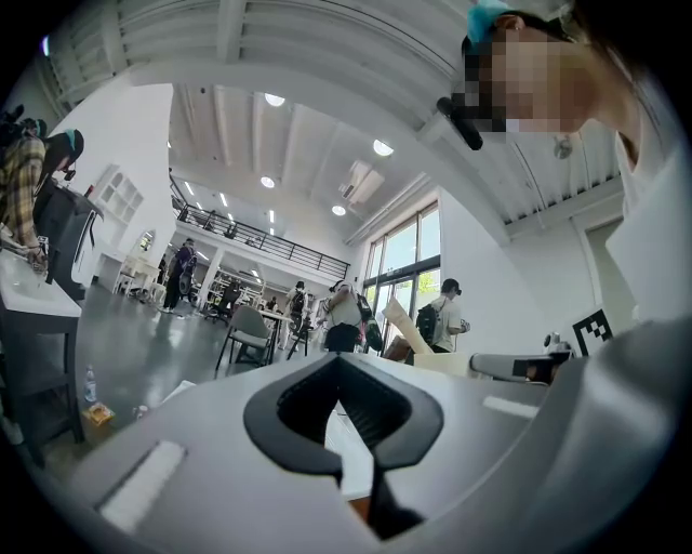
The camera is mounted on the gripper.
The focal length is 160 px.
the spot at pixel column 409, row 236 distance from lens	5.02 m
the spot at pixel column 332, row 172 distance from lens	5.89 m
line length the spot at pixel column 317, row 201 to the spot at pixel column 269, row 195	2.32 m
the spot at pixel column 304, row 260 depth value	7.23 m
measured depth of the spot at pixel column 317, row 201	7.66 m
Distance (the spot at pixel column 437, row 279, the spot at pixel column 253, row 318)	3.65 m
